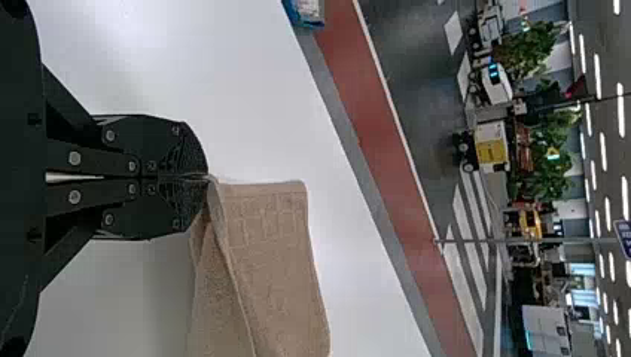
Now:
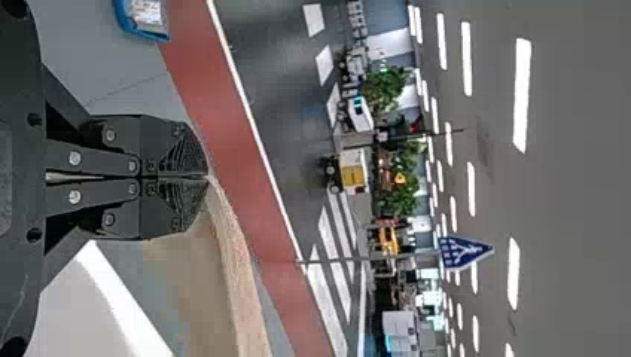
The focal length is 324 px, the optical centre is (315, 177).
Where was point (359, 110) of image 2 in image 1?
[495, 79]
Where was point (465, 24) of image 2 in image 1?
out of view
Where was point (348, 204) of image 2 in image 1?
[482, 184]
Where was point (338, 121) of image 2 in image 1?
[469, 94]
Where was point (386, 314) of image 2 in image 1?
[526, 308]
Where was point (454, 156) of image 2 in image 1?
[627, 125]
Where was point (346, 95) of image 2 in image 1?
[477, 65]
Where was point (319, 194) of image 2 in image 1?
[452, 172]
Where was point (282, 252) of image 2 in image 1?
[420, 229]
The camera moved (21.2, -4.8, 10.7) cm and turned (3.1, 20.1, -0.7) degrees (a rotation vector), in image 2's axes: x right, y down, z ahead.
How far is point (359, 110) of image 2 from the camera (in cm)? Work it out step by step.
In image 1: (495, 79)
Lens distortion: small
With the camera's turn undone = (495, 79) rotated by (-3.1, -20.1, 0.7) degrees = (366, 109)
Disparity in x = 366 − 359 = 7 px, too small to triangulate
Estimated depth ≈ 736.5 cm
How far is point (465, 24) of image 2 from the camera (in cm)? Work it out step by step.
In image 1: out of view, so can't triangulate
Estimated depth ≈ 546.6 cm
